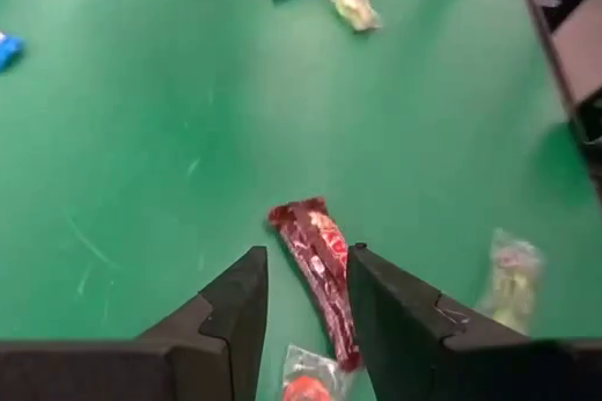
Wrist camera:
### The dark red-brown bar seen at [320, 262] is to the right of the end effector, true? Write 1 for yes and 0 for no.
1

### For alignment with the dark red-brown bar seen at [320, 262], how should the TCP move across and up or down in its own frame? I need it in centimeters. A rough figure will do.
The in-plane displacement from the gripper axis to the dark red-brown bar seen at [320, 262] amounts to 2 centimeters to the right and 5 centimeters down.

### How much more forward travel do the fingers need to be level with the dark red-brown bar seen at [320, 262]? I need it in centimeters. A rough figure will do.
Only counting the approach direction, the dark red-brown bar seen at [320, 262] is forward of the fingertip plane by 9 centimeters.

